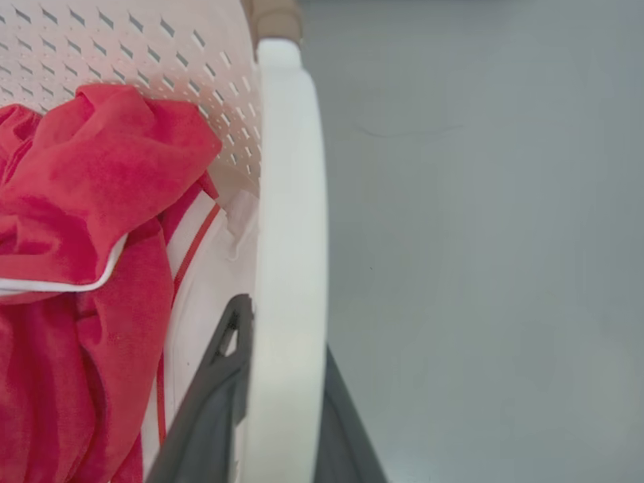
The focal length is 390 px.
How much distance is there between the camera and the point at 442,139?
0.224m

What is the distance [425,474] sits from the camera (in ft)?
0.682

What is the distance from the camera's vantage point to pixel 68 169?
115 mm

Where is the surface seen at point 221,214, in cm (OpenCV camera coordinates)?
(-3.9, -1.0, 15.0)

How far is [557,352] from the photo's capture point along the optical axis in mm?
213

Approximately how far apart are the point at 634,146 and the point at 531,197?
58 millimetres

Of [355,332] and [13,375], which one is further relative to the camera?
[355,332]

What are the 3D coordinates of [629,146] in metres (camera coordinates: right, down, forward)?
(0.156, -0.049, 0.222)

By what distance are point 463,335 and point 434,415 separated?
0.043 meters

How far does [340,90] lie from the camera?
8.96 inches

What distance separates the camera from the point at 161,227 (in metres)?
0.142

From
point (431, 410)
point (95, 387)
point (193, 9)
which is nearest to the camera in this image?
point (193, 9)

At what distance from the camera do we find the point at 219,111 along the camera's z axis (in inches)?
5.66

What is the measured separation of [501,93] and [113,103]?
197mm

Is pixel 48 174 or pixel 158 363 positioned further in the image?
pixel 158 363

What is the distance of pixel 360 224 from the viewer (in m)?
0.220

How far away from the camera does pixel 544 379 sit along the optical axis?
0.212m

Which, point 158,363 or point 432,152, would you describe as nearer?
point 158,363

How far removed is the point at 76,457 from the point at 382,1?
10.69 inches

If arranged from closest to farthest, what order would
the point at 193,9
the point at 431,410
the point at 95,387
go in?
the point at 193,9
the point at 95,387
the point at 431,410

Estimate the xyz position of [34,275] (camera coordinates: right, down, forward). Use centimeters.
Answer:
(-8.9, 1.1, 11.0)

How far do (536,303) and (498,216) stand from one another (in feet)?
0.154

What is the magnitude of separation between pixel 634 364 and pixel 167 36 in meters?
0.253
